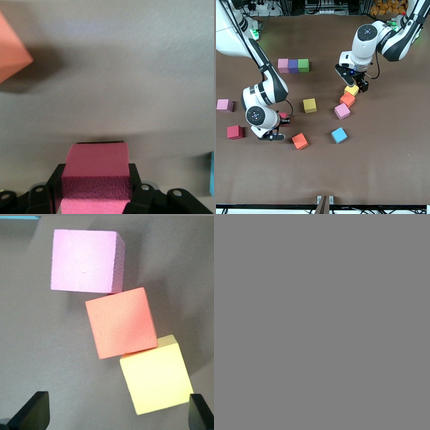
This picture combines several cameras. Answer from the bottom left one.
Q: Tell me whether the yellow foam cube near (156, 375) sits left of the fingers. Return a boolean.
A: False
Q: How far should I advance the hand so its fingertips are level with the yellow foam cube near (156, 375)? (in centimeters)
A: 7.1 cm.
